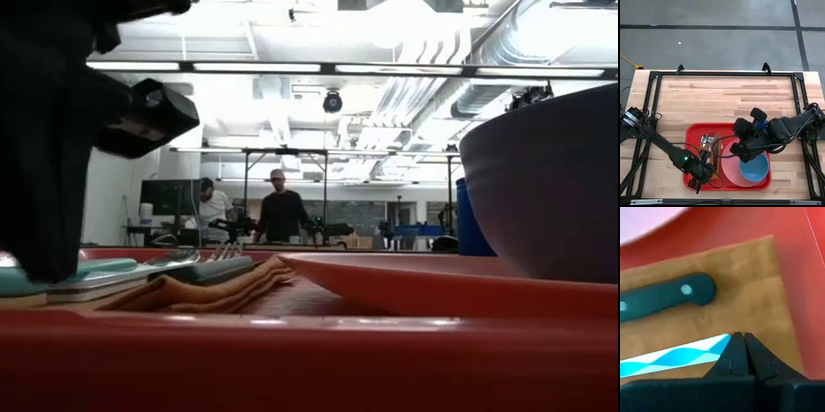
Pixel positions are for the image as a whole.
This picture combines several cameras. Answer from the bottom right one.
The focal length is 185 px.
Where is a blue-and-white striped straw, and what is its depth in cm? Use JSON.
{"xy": [649, 362], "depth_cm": 11.5}
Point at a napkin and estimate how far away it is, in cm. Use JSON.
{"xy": [717, 309], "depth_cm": 11.7}
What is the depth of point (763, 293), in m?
0.117
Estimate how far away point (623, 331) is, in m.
0.116
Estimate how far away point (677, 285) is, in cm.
11.0
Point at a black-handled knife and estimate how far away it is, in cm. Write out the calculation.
Position in the image: (632, 305)
Endpoints: (625, 292), (632, 319)
Apparent size = sqrt((632 - 625)^2 + (319 - 292)^2) = 28 px
True size ≈ 1.7 cm
Depth = focal length * true size / apparent size = 185 * 1.7 / 28 = 11.2 cm
